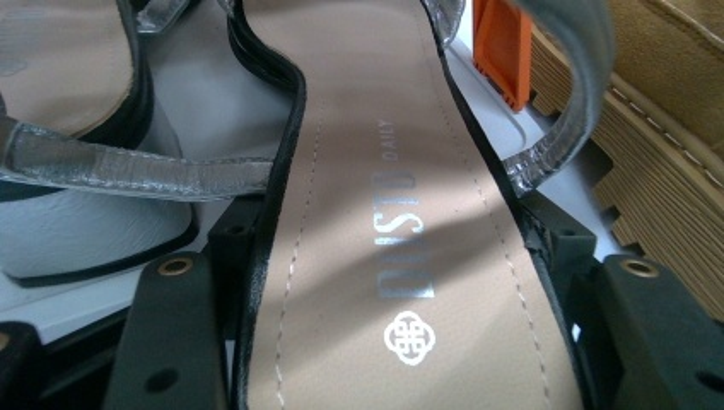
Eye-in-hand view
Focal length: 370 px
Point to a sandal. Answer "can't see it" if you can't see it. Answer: (385, 212)
